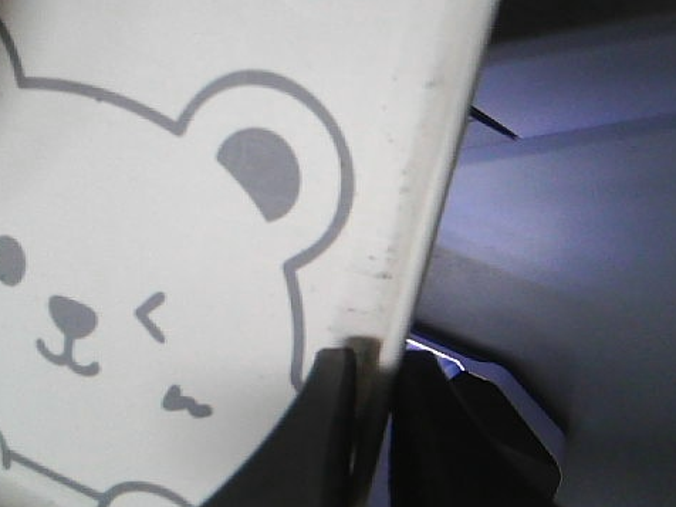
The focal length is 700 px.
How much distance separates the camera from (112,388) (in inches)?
5.71

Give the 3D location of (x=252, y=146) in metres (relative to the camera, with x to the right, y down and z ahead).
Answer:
(-0.015, -0.019, 0.122)

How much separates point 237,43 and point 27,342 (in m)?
0.079

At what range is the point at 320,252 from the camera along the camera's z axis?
0.121 meters

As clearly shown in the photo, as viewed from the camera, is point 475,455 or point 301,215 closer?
point 475,455

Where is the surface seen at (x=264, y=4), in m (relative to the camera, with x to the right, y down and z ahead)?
(-0.012, -0.041, 0.115)

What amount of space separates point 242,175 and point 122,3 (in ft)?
0.121

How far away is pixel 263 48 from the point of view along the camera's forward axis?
117 mm

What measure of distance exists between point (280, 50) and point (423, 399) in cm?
6.1

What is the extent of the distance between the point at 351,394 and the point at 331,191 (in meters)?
0.035

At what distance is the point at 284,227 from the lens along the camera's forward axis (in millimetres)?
123

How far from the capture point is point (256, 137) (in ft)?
0.397

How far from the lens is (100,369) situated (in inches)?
5.73

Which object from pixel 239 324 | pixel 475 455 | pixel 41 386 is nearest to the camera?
pixel 475 455

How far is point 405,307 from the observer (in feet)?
0.378

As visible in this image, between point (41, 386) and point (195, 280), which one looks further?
point (41, 386)

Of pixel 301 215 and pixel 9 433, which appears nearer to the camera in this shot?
pixel 301 215

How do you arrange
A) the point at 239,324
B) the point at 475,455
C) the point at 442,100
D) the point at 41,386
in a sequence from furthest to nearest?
the point at 41,386, the point at 239,324, the point at 442,100, the point at 475,455

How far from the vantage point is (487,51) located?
0.233m

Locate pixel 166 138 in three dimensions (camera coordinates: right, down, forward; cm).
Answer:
(-3.1, -2.1, 12.8)

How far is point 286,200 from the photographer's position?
0.399 feet

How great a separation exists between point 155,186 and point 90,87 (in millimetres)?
22

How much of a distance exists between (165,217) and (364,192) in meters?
0.040
